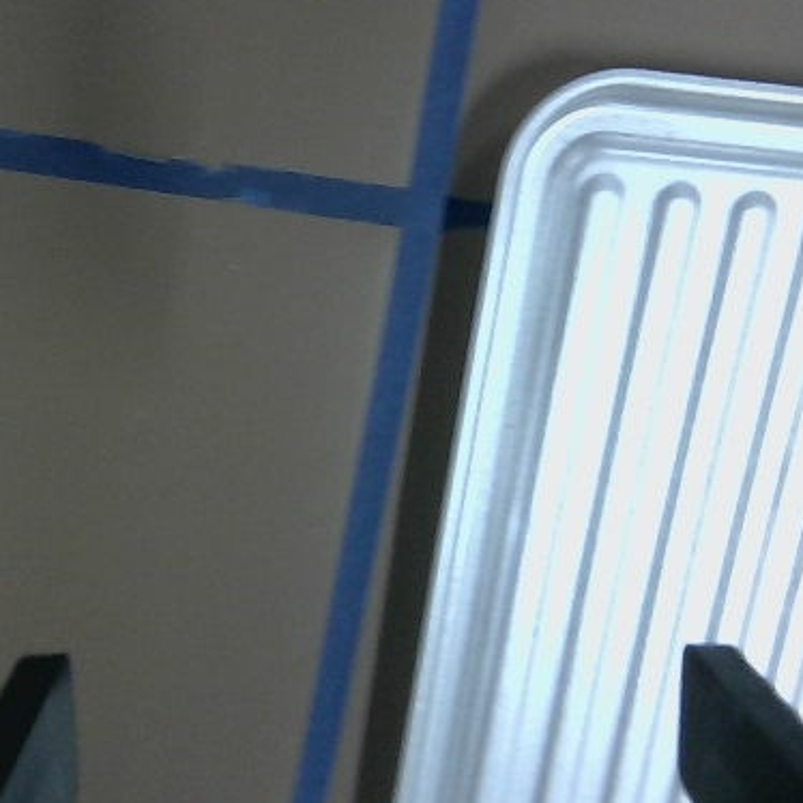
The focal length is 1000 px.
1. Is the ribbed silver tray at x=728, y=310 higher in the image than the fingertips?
yes
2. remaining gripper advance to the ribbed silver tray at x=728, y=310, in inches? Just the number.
4.2
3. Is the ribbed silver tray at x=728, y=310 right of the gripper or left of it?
right
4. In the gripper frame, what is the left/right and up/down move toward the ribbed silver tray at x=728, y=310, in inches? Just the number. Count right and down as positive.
(3.9, -1.8)
